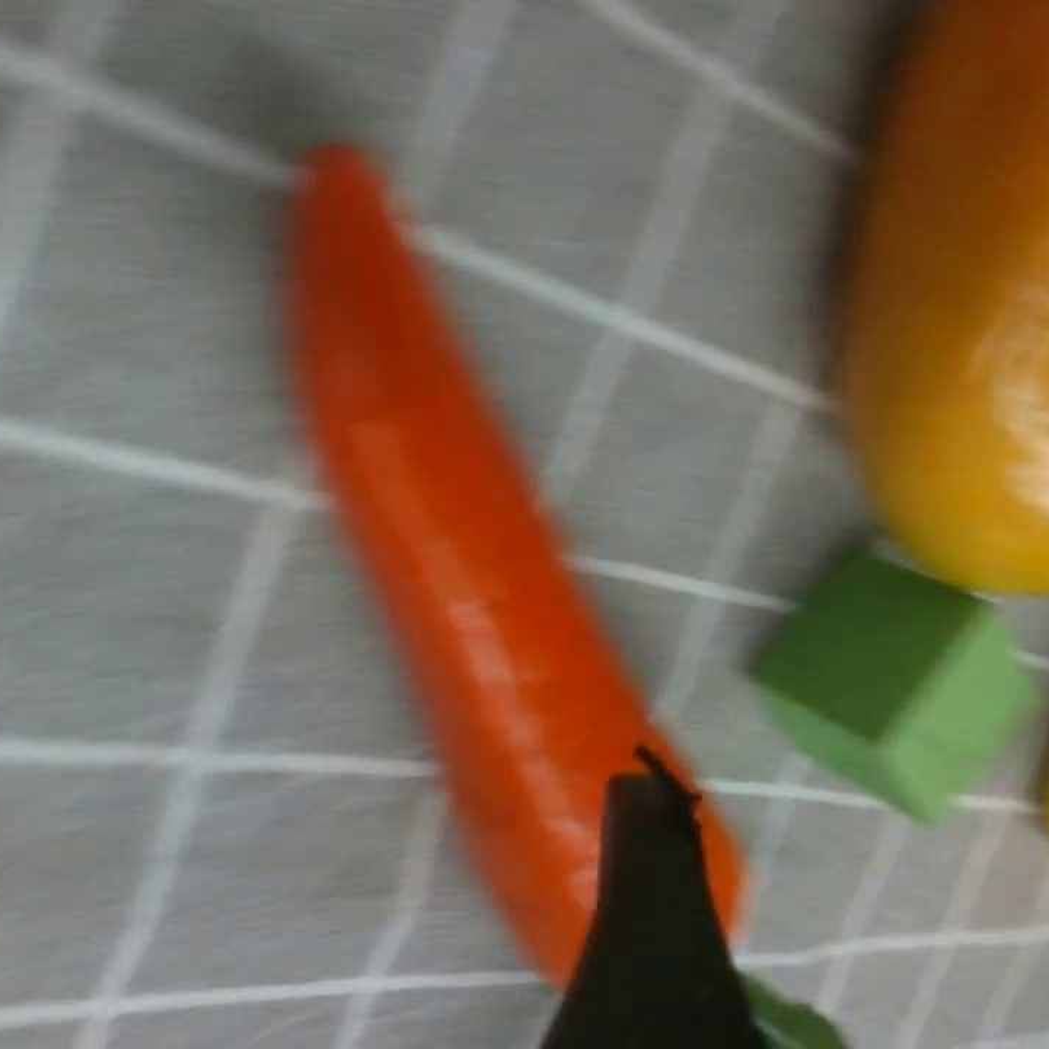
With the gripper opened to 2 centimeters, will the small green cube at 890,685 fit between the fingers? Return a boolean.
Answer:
False
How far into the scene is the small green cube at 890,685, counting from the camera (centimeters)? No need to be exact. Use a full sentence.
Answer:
Relative to the camera, the small green cube at 890,685 sits at a depth of 24 centimeters.
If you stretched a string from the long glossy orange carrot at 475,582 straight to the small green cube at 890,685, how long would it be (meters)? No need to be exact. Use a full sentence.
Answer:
The straight-line distance between the long glossy orange carrot at 475,582 and the small green cube at 890,685 is 0.10 meters.
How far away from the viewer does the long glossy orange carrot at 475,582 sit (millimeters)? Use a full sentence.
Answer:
The long glossy orange carrot at 475,582 sits 173 millimeters from the camera.
